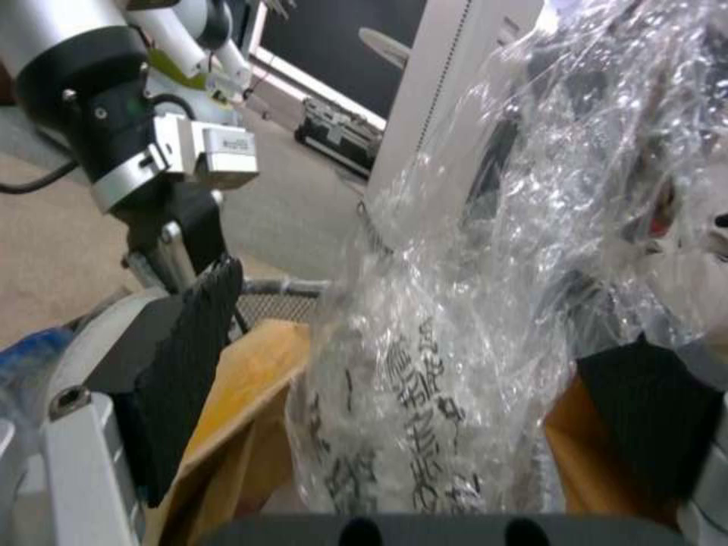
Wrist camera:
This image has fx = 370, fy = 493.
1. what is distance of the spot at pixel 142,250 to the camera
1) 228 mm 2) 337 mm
1)
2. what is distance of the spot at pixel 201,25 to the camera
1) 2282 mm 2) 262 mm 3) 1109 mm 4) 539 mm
3)
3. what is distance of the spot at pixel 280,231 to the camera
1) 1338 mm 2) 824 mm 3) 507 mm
1)
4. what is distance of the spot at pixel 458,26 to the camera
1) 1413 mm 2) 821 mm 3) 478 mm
1)
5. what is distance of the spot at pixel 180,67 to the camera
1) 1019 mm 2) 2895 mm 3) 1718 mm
1)
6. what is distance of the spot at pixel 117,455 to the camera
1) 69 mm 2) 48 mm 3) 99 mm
1)
